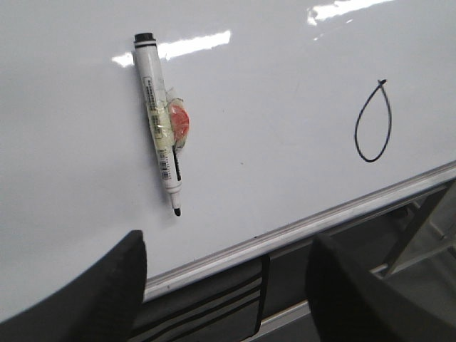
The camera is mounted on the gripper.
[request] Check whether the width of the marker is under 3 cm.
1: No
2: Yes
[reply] 2
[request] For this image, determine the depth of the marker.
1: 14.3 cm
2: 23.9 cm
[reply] 2
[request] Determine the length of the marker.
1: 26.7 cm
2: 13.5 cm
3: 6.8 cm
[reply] 2
